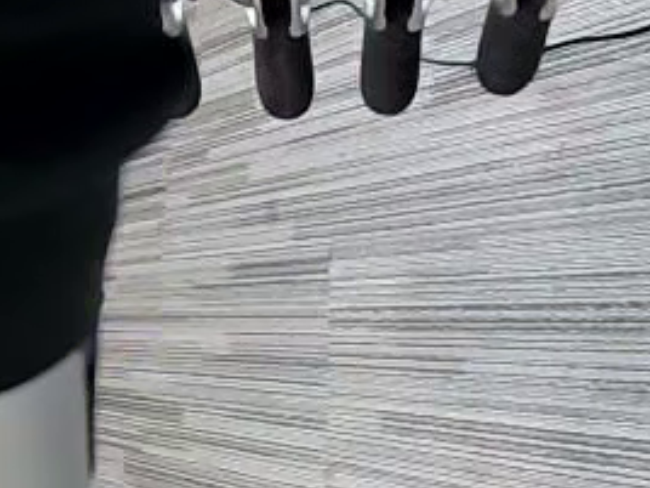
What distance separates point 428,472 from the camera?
821 millimetres

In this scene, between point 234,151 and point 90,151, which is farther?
point 234,151

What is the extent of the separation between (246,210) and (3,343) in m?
1.00

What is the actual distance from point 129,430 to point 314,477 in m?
0.39

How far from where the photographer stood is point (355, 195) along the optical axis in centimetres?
92.8

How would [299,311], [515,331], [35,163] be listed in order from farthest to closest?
[299,311], [515,331], [35,163]

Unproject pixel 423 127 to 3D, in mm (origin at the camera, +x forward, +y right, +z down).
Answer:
(874, 108, -129)

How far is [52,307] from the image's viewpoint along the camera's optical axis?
6.2 cm

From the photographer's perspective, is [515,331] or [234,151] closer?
[515,331]

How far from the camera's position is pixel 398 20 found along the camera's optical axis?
15.6 centimetres

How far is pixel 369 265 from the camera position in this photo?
90.2cm

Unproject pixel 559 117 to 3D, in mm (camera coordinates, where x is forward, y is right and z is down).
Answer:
(769, 223, -121)

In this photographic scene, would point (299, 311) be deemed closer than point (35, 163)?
No

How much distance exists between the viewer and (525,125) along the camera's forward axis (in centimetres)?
79.1

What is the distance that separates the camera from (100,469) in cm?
121.6

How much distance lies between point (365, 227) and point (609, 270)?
11.30 inches

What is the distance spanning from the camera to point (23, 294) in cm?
5.9

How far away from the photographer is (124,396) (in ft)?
3.93

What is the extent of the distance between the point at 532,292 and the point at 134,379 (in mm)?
676

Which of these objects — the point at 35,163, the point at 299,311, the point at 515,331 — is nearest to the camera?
the point at 35,163

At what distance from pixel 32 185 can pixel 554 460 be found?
750 millimetres

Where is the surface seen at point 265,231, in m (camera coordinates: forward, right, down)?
(1.025, -0.081, -0.015)

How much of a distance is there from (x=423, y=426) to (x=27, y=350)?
0.80 m
